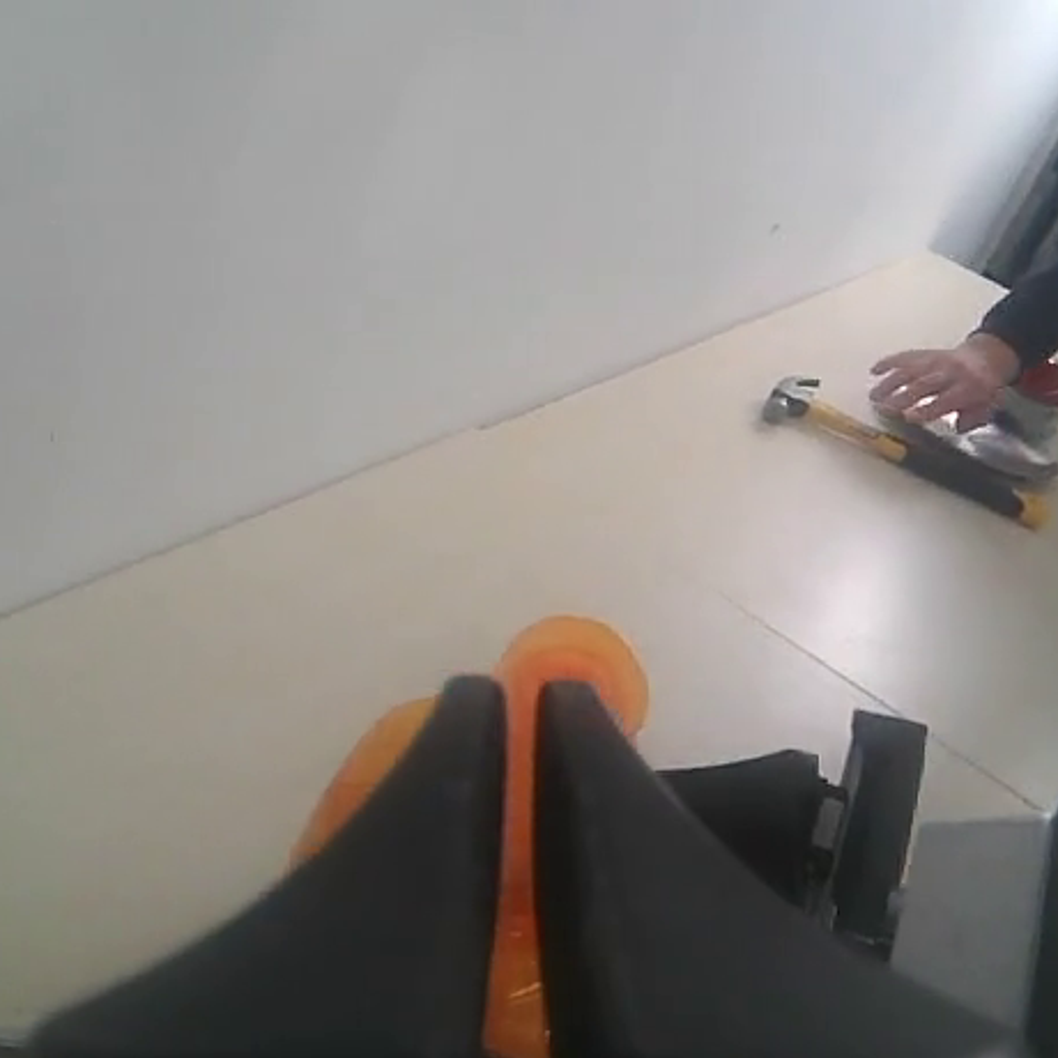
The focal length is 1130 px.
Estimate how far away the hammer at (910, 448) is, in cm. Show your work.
Physical size ≈ 26.6 cm
Edge pixels: (771, 393), (1046, 503)
Size in pixels = √((1046 - 771)² + (503 - 393)²) = 296 px
Distance = focal length · physical size / size in pixels = 1130 · 26.6 / 296 = 101.5 cm
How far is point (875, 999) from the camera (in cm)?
5.7
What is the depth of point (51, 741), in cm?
49.4
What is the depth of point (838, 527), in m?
0.89
